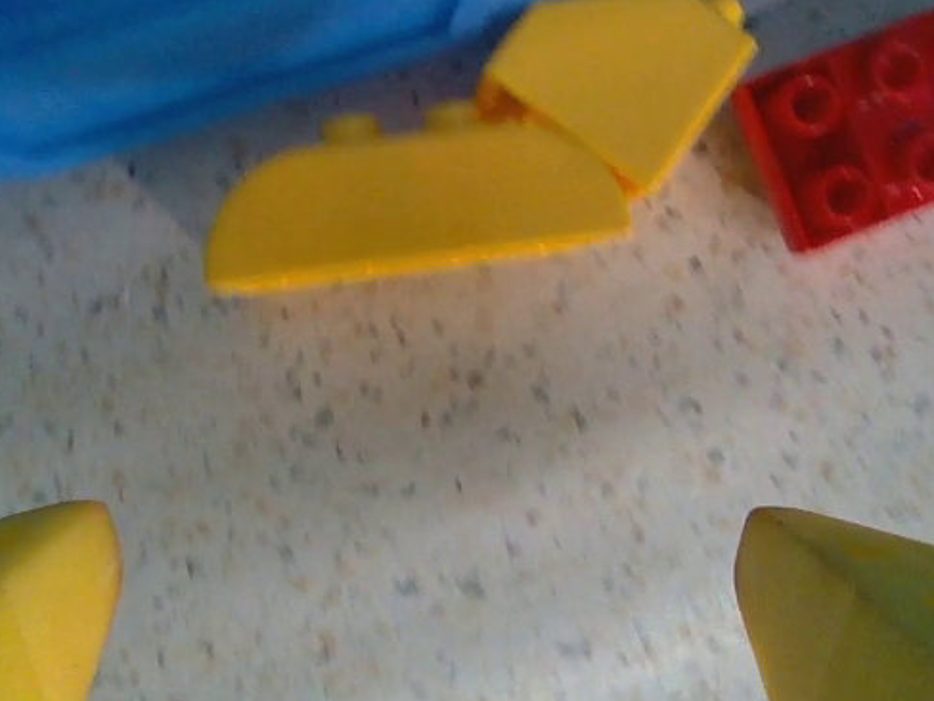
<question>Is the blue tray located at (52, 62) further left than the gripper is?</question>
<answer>yes</answer>
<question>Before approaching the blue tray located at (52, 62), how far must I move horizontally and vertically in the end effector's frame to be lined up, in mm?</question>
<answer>44 left, then 56 up</answer>
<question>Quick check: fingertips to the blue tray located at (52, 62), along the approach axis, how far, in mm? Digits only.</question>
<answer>19</answer>
